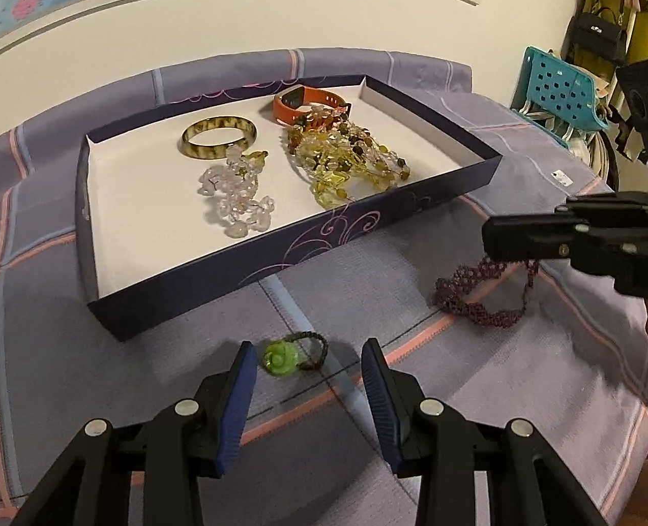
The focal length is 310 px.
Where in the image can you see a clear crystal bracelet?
(235,198)

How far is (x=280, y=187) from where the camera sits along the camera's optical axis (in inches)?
7.84

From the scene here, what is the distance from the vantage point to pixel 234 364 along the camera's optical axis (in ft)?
0.325

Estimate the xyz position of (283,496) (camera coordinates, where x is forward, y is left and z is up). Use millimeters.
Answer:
(90, 14, -85)

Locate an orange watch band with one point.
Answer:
(306, 97)

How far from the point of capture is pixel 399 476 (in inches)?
2.53

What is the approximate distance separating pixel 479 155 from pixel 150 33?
0.353m

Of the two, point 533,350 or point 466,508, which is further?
point 533,350

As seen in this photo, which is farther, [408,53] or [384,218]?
[408,53]

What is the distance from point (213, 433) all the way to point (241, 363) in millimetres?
33

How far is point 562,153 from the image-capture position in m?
0.363

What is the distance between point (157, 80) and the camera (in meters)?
0.256

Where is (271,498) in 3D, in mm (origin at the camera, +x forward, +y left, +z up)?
(89, 18, -86)

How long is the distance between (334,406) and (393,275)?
78 mm

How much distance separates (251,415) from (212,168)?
0.554 feet

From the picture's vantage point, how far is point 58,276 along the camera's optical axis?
13.2 centimetres

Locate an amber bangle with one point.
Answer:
[219, 137]

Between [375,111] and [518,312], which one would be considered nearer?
[518,312]

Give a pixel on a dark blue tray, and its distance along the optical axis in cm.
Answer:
(306, 247), 15.5 cm

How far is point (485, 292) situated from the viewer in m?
0.166

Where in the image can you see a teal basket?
(561, 89)

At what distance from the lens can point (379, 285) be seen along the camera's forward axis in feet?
0.524
